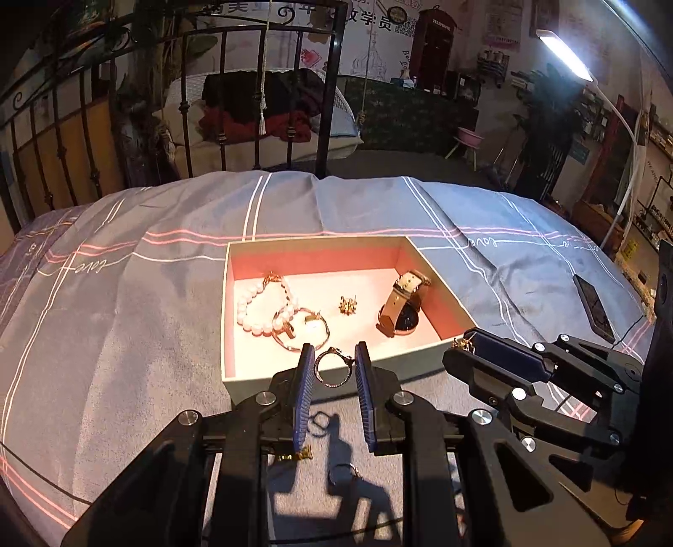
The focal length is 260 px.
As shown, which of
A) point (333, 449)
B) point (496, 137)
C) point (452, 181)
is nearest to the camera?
point (333, 449)

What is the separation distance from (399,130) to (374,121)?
31.9 cm

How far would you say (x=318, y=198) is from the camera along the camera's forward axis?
405mm

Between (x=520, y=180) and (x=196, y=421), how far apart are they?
9.953ft

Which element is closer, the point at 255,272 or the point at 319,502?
the point at 319,502

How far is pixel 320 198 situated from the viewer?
0.407 metres

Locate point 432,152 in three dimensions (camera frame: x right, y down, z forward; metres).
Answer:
(1.111, -1.511, 2.567)

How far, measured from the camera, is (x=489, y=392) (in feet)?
0.320

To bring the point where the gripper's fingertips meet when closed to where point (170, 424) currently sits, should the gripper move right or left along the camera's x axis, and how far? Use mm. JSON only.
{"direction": "left", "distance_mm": 51}

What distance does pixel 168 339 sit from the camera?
0.196 m

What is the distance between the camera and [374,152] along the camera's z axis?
2262 mm

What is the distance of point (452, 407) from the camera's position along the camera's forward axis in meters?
0.187

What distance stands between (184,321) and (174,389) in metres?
0.070

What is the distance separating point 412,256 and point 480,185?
249.8 cm

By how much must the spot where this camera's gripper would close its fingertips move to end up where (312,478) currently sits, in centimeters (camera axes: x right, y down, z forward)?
(-1.6, 9.6, 0.7)

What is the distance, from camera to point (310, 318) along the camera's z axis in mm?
245

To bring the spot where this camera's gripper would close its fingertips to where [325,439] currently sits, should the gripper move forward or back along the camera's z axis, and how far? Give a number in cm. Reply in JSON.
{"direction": "forward", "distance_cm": 3.0}

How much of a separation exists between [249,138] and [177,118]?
0.477 metres

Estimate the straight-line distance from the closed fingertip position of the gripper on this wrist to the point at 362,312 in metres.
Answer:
0.133

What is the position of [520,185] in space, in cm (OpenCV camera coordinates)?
(195.4, -104.1, 207.1)

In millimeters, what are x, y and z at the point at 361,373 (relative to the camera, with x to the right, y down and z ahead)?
(10, 35, 97)

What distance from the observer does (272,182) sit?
42.7 centimetres

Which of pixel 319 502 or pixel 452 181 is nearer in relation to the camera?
pixel 319 502

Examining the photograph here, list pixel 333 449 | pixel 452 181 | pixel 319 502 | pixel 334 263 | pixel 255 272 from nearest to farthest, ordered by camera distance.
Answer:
pixel 319 502 < pixel 333 449 < pixel 255 272 < pixel 334 263 < pixel 452 181

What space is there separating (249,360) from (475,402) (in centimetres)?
20.3

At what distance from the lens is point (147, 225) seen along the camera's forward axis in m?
0.309
